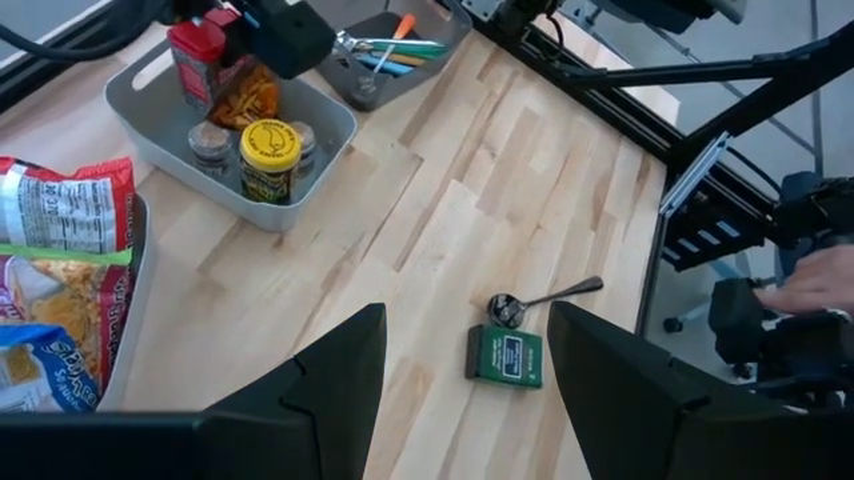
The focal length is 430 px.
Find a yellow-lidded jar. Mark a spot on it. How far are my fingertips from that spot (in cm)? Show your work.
Where the fingertips would meet: at (470, 319), depth ≈ 11.0 cm
Yellow-lidded jar: at (271, 146), depth ≈ 37.3 cm
Forward = object depth - fingertip depth = 37.3 - 11.0 = 26.3 cm
Right of the fingertips ≈ -14.8 cm
Down from the fingertips ≈ -10.4 cm
Straight-line distance = √(forward² + right² + down²) = √(26.3² + (-14.8)² + (-10.4)²) = 31.9 cm
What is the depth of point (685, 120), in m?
0.803
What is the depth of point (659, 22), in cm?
169.1
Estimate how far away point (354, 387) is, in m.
0.076
